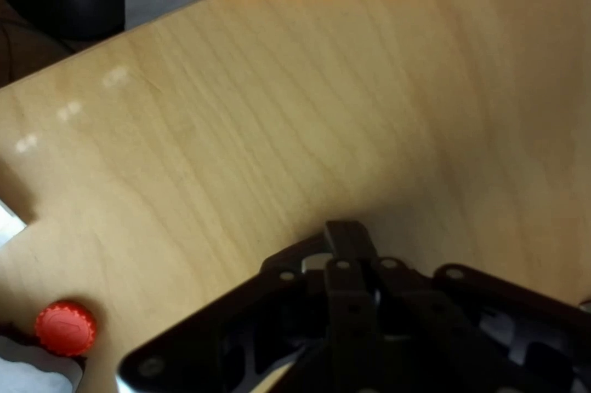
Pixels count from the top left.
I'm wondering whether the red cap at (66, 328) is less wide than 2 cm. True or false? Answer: false
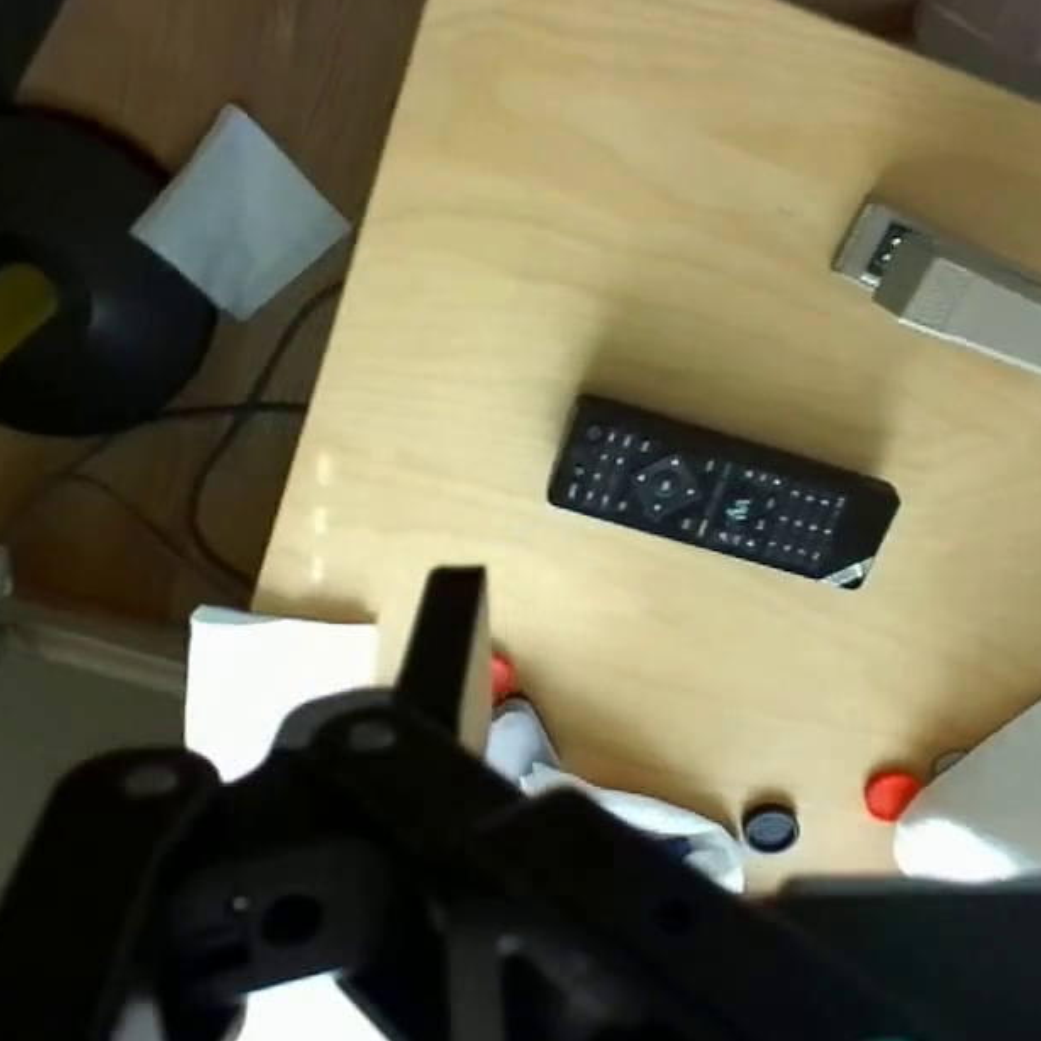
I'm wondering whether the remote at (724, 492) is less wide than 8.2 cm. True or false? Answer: true
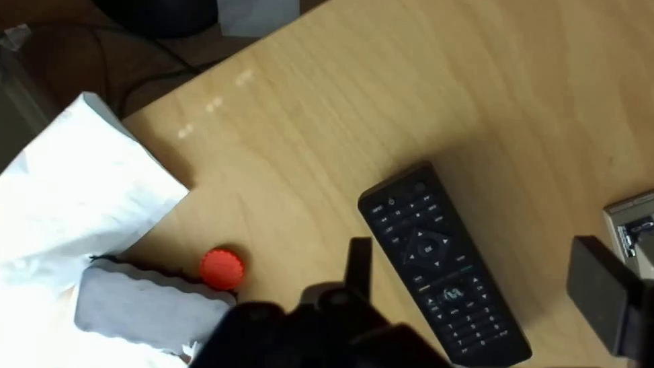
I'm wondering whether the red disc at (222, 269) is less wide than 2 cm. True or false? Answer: false
